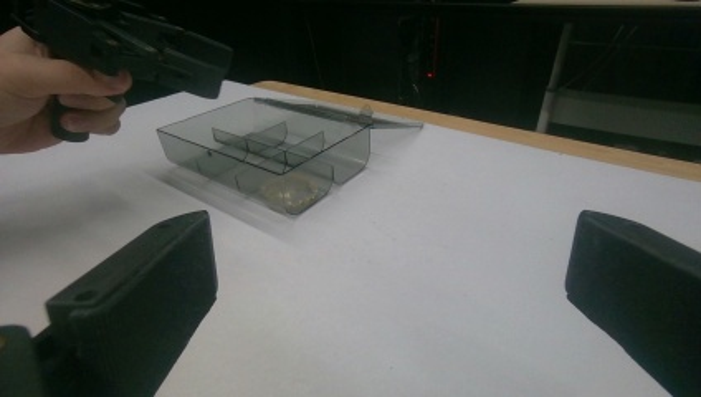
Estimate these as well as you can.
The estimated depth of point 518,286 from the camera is 230 mm.
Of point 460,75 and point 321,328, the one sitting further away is point 460,75.
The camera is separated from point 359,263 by 250 mm.
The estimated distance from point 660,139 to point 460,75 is 859 mm.
